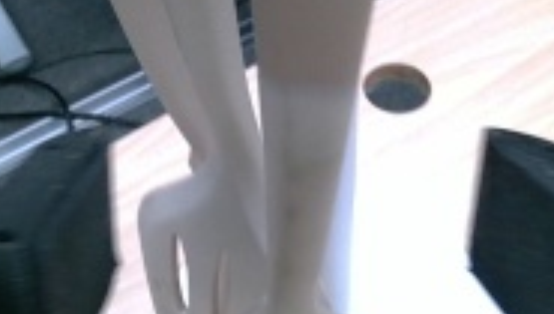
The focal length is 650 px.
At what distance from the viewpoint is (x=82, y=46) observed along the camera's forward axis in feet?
4.770

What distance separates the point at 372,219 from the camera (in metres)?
0.417

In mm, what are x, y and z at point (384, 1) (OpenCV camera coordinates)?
(90, -130, 554)

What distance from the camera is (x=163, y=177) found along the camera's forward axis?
0.456 meters

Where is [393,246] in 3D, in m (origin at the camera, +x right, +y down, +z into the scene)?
(0.072, 0.056, 0.405)

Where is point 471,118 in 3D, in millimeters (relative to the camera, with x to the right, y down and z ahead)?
(140, -28, 477)

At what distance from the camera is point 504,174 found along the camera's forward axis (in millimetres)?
102

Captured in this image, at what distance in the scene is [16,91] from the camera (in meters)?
1.384

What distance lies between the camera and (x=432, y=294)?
0.386 m

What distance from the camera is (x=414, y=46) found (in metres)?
0.521

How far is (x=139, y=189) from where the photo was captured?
451mm

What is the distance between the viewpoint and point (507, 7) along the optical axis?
21.35 inches
